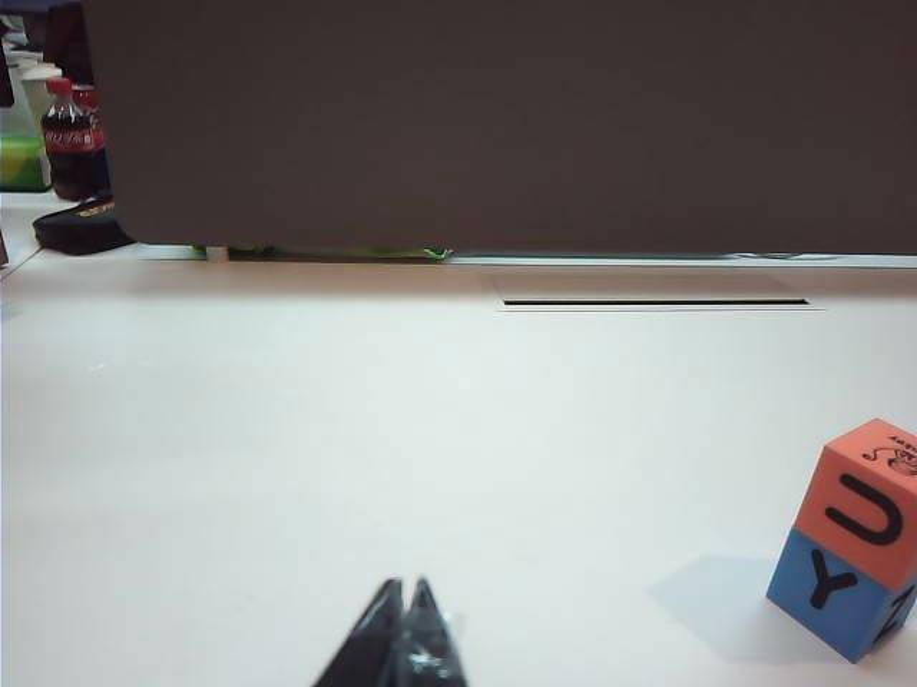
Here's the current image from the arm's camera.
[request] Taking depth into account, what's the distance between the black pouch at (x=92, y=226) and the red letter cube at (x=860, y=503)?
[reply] 77 centimeters
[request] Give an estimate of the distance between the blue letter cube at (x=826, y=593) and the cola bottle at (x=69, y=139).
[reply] 96 centimeters
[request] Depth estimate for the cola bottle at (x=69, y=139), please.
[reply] 85 centimeters
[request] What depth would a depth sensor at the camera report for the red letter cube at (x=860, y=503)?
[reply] 30 centimeters
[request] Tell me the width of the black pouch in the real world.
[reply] 9 centimeters
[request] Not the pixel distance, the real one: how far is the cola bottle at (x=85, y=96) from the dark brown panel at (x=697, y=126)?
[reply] 77 centimeters
